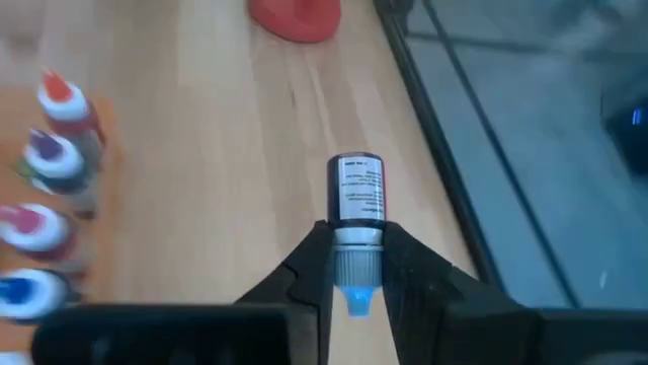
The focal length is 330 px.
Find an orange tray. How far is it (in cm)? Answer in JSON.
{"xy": [21, 116], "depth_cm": 32.3}
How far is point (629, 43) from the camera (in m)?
2.310
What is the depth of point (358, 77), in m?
0.497
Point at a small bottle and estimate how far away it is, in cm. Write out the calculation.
Location: (356, 168)
Opposite edges: (356, 152), (356, 316)
Apparent size = 316 − 152 = 164 px
Real size ≈ 5.1 cm
Depth = focal length × real size / apparent size = 330 × 5.1 / 164 = 10.3 cm
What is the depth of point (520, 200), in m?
1.738
